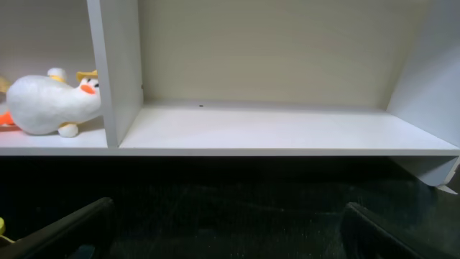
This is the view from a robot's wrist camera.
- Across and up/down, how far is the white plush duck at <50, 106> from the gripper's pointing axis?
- The in-plane displacement from the gripper axis to the white plush duck at <50, 106> amounts to 0.226 m left and 0.037 m down.
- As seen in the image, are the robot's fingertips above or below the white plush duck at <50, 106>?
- In the image, the robot's fingertips are below the white plush duck at <50, 106>.
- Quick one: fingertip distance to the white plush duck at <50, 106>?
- Measured at the fingertips, my distance to the white plush duck at <50, 106> is 0.300 m.
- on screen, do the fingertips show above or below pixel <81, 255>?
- In the shot, the fingertips are above pixel <81, 255>.
